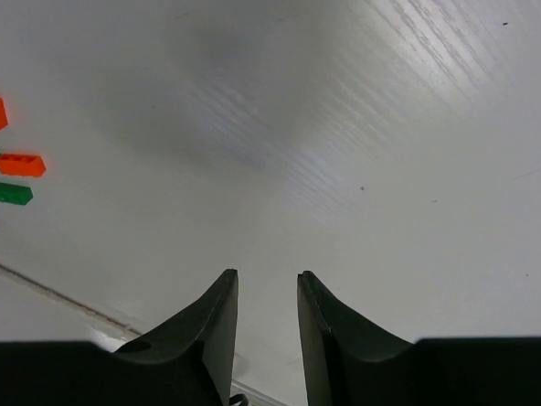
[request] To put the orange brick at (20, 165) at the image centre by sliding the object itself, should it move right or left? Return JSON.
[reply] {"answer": "right"}
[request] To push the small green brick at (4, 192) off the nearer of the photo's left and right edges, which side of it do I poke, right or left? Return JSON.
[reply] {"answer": "right"}
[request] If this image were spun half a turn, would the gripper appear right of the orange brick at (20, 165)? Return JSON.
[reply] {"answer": "no"}
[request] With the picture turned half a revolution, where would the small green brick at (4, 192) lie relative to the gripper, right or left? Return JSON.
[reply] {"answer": "right"}
